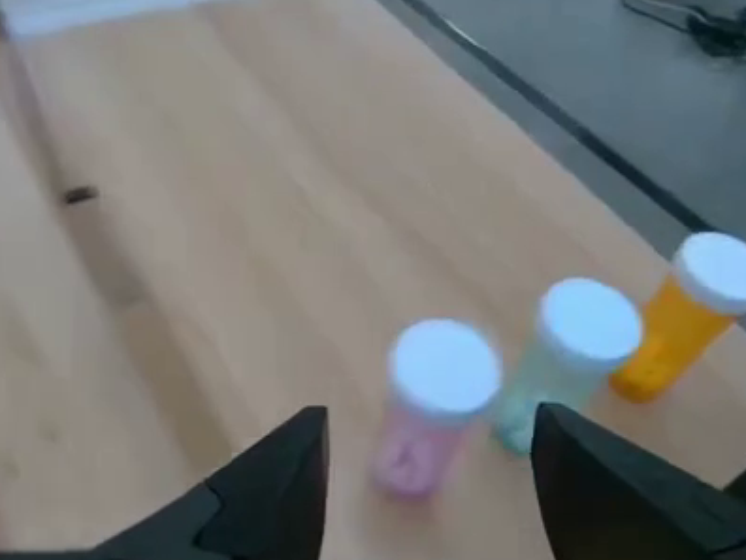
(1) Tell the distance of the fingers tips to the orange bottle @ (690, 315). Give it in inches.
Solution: 4.5 in
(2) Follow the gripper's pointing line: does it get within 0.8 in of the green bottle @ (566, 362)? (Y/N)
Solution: N
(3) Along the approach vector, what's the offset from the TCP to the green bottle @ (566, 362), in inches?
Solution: 1.9 in
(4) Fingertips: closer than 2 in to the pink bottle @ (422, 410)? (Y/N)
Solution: Y
